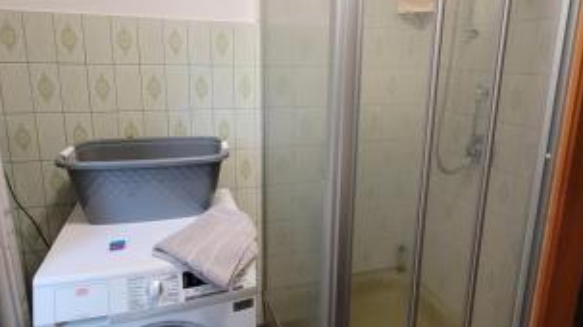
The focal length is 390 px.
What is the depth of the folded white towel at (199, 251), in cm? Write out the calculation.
Endpoints: (167, 236), (241, 279)
Actual span ≈ 25.5 cm
Span in the image = √((241 − 167)² + (279 − 236)²) = 86 px
Distance from the camera = focal length × actual span / span in the image = 390 × 25.5 / 86 = 115.6 cm
